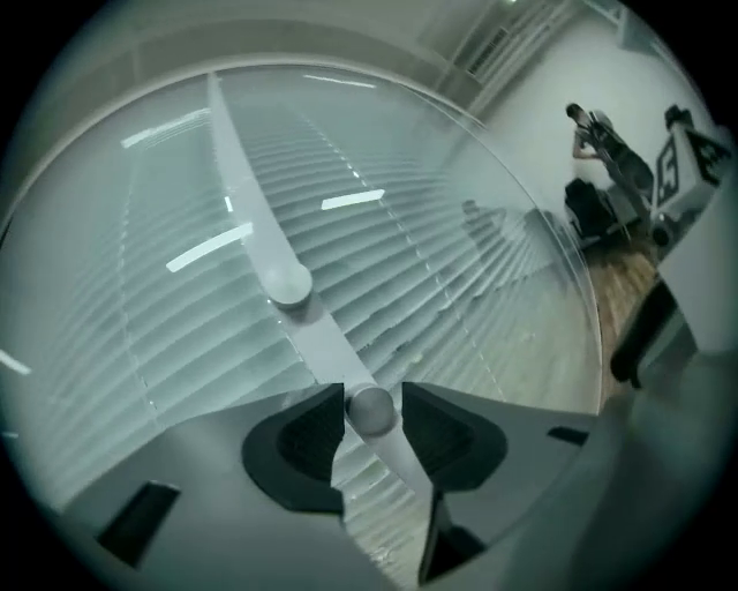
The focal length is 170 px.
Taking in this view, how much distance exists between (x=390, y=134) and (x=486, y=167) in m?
0.46

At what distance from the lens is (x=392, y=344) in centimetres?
16.4

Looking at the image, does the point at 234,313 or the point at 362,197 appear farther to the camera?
the point at 362,197

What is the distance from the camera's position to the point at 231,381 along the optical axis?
0.11 metres

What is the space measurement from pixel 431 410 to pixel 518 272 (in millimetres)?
393

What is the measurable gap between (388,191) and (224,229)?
8.89 inches

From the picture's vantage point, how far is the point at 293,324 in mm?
110

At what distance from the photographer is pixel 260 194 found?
0.13 metres

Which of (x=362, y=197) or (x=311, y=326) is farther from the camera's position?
(x=362, y=197)

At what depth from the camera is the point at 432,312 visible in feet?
0.64

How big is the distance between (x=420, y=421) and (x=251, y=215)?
188mm

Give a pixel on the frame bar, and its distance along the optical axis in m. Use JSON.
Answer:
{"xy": [246, 215], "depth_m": 0.121}

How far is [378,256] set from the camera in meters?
0.20

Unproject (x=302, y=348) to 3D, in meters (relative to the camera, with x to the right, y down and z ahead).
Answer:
(-0.045, 0.035, 0.107)

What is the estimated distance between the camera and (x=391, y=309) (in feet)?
0.58

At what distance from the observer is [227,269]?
133 millimetres

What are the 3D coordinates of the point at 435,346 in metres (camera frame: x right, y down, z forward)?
(0.070, 0.056, 0.180)

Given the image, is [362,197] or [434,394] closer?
[434,394]
